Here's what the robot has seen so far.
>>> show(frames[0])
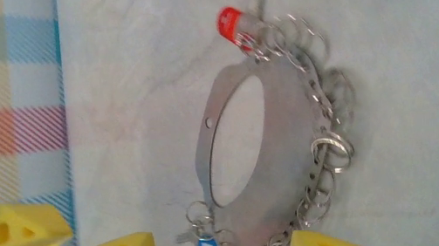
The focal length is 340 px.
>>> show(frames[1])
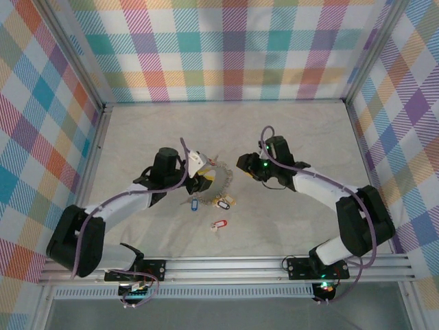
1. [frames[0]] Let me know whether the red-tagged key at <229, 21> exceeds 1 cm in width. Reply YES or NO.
YES
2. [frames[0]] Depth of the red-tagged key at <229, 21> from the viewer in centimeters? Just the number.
25.4
